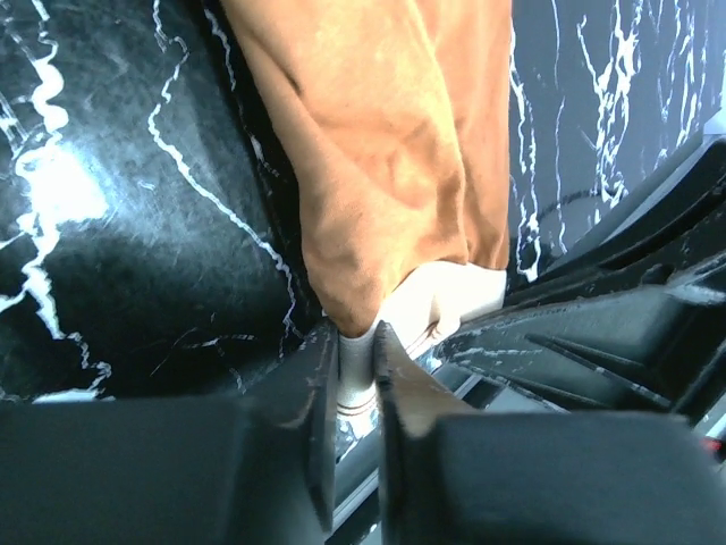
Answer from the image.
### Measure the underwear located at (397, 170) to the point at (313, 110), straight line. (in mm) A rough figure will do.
approx 30mm

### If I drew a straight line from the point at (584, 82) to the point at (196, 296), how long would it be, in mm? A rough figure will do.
Somewhere around 241mm.

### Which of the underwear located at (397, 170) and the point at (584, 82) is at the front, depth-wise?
The underwear located at (397, 170), it seems.

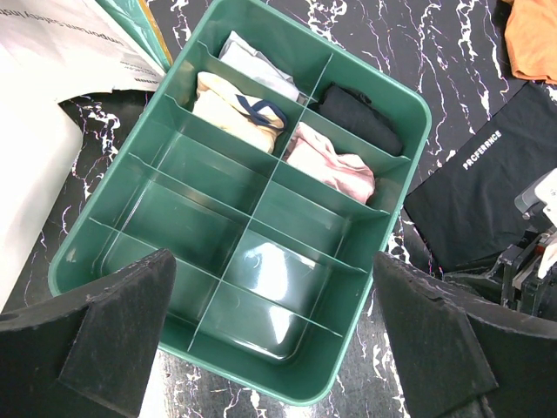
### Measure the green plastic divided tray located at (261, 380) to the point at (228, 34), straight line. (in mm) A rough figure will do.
approx 324mm

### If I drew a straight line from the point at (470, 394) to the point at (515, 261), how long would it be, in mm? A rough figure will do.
Somewhere around 258mm.

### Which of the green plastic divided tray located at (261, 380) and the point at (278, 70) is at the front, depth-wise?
The green plastic divided tray located at (261, 380), it seems.

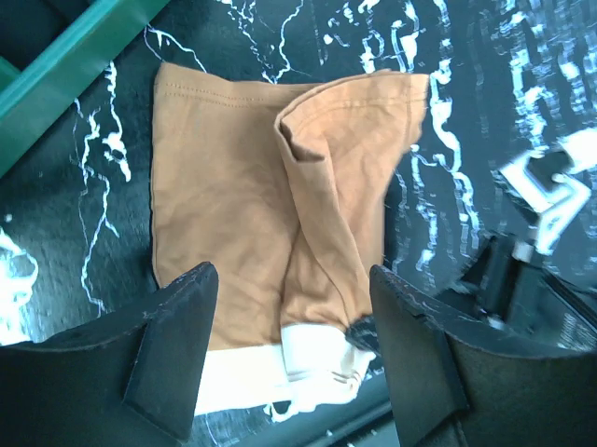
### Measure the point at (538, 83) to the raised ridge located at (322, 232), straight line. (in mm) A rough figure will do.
approx 324mm

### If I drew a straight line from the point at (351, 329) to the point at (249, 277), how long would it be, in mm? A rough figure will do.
Somewhere around 79mm.

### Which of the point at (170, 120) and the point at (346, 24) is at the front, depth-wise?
The point at (170, 120), it seems.

